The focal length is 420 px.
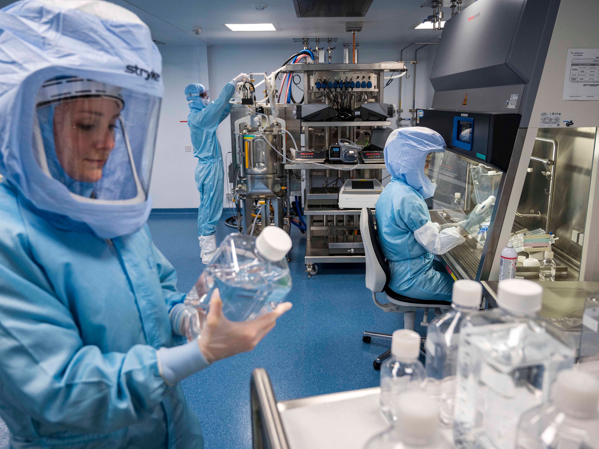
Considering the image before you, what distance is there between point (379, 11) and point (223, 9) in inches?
56.5

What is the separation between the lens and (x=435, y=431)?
564mm

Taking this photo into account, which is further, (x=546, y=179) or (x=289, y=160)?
(x=289, y=160)

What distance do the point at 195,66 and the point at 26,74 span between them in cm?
579

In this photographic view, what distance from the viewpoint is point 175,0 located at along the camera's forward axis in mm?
3470

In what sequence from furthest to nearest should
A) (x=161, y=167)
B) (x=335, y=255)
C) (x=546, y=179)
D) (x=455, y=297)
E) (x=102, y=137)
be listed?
(x=161, y=167) > (x=335, y=255) > (x=546, y=179) > (x=102, y=137) > (x=455, y=297)

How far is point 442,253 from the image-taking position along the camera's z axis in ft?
7.26

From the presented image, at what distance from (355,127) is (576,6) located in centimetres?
313

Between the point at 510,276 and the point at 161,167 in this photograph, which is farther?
the point at 161,167

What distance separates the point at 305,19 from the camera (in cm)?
429

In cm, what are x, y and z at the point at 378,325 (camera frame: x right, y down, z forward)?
(57, 72, 302)

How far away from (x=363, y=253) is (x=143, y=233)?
10.2ft

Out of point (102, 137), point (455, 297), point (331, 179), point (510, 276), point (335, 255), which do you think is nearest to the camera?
point (455, 297)

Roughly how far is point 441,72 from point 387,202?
85 cm

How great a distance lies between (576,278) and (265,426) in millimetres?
1508

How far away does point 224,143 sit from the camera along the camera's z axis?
20.6 ft

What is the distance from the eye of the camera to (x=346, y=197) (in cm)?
377

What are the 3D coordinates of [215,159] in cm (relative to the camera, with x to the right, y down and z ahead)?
(-89, -68, 450)

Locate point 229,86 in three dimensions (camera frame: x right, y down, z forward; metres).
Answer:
(-0.66, -1.31, 4.03)

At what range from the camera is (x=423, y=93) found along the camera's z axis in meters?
6.27

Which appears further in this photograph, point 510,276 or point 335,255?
point 335,255

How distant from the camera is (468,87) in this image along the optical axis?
207 cm

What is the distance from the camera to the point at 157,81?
894 millimetres
